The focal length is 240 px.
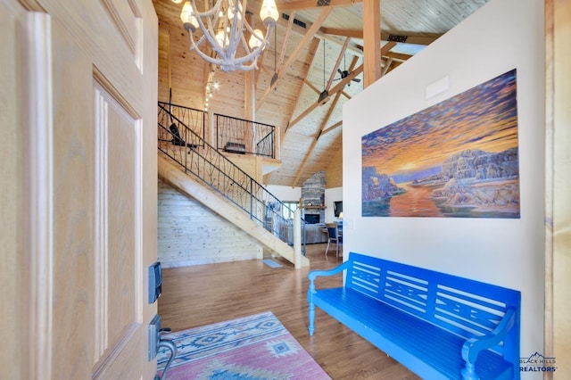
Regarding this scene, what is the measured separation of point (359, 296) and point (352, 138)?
66.9 inches

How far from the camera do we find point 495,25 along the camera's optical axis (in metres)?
1.50

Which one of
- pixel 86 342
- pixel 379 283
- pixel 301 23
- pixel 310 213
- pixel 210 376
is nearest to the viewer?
pixel 86 342

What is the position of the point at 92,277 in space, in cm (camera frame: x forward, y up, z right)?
(47, -17, -38)

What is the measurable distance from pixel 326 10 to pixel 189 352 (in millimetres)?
4969

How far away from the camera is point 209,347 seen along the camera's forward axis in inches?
89.1

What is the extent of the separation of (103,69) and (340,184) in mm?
11015

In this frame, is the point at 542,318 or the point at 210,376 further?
the point at 210,376

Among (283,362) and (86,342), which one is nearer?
(86,342)

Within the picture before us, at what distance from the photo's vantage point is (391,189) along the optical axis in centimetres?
224

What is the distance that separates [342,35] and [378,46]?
322cm

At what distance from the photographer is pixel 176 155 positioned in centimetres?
505

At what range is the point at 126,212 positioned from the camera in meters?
0.64

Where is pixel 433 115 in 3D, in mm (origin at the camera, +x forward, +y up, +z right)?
(1886, 587, 1164)

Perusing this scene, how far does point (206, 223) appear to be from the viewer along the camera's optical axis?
559cm

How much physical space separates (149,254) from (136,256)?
0.34 feet

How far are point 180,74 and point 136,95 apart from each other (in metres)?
7.31

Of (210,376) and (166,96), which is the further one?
(166,96)

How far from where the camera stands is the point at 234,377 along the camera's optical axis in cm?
188

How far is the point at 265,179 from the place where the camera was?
1076 centimetres

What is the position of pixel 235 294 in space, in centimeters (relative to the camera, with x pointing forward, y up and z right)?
(359, -157, -76)

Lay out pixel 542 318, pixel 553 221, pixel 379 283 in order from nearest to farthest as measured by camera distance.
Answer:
1. pixel 553 221
2. pixel 542 318
3. pixel 379 283

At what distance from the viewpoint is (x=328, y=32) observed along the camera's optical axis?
5.53m
